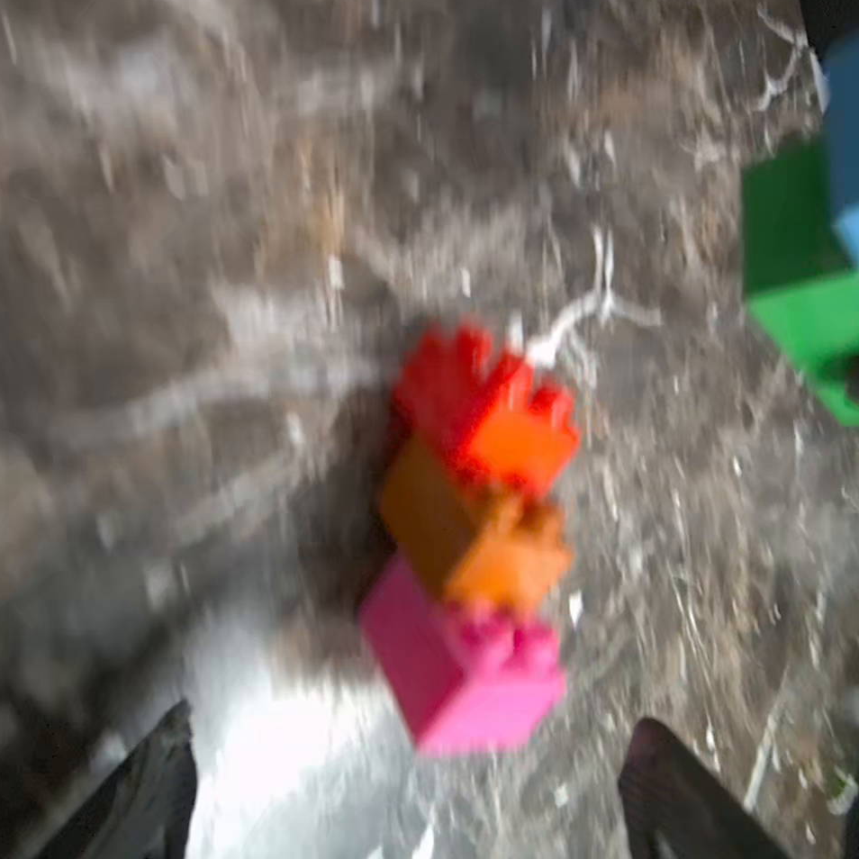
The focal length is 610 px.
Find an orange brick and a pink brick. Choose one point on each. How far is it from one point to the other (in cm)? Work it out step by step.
Orange brick: pixel (487, 552), depth: about 12.1 cm
Pink brick: pixel (475, 673), depth: about 11.3 cm
Offset in the image plane: about 2.0 cm
Depth offset = 12.1 - 11.3 = 0.8 cm
Straight-line distance = sqrt(offset in the image plane^2 + depth offset^2) = sqrt(2.0^2 + 0.8^2) = 2.2 cm
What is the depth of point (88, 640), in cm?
10.2
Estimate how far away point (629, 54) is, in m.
0.26
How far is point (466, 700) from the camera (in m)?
0.11
